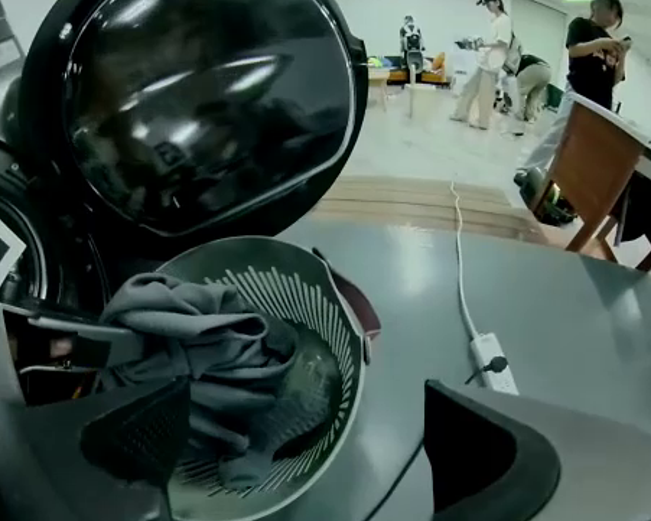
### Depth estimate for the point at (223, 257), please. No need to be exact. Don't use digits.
thirty-one centimetres

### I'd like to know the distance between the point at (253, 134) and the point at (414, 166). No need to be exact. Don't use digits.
one hundred sixty-three centimetres

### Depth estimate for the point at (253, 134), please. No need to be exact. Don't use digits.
twenty-three centimetres

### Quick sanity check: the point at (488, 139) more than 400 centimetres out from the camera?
nope

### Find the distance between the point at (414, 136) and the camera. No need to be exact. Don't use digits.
two hundred two centimetres

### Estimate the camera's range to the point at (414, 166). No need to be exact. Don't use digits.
one hundred fifty-six centimetres

